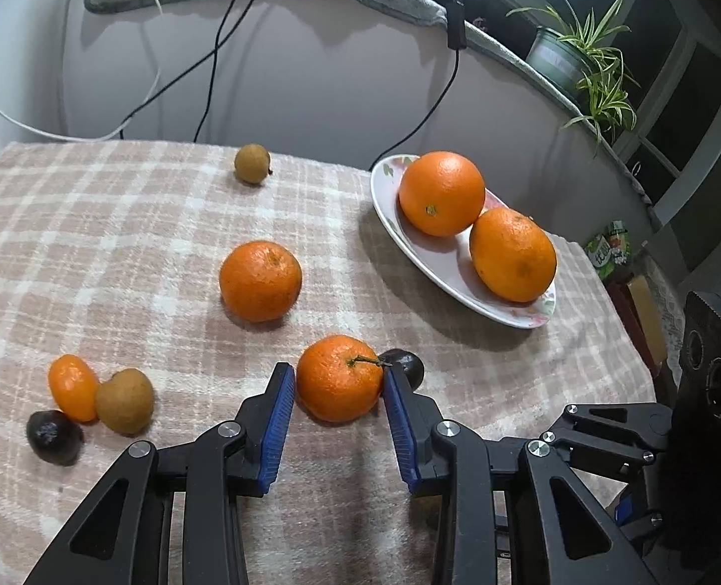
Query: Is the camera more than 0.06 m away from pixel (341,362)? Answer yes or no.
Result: yes
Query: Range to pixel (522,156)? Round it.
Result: roughly 0.46 m
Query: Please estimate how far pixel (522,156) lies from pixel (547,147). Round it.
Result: roughly 0.06 m
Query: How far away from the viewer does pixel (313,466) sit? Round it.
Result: roughly 0.12 m
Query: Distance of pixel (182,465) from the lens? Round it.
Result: roughly 0.06 m
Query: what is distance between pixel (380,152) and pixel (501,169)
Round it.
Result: roughly 0.23 m
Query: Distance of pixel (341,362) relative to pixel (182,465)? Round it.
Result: roughly 0.07 m
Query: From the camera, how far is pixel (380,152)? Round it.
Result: roughly 0.42 m
